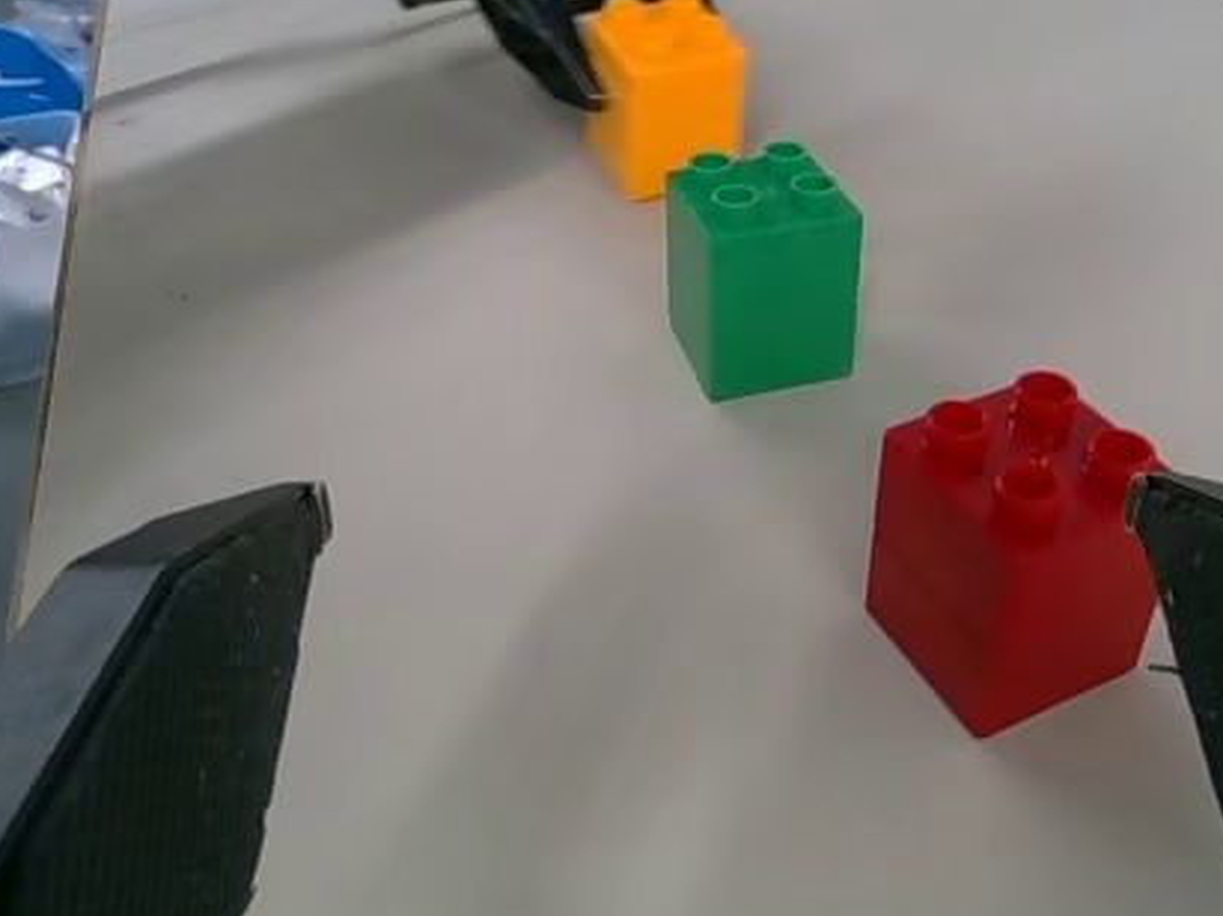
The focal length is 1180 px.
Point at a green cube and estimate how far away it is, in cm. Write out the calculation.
Position in the image: (766, 233)
Edge pixels: (764, 153), (764, 391)
Span in the image = 391 − 153 = 238 px
Physical span ≈ 4.9 cm
Depth = focal length × physical span ÷ span in the image = 1180 × 4.9 ÷ 238 = 24.3 cm
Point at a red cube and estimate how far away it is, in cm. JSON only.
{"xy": [1010, 578], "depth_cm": 15.5}
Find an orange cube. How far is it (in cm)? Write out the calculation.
Position in the image: (673, 63)
Edge pixels: (607, 95), (744, 91)
Span in the image = √((744 − 607)² + (95 − 91)²) = 137 px
Physical span ≈ 3.5 cm
Depth = focal length × physical span ÷ span in the image = 1180 × 3.5 ÷ 137 = 30.1 cm
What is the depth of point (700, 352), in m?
0.244
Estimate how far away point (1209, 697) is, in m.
0.090
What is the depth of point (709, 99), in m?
0.303
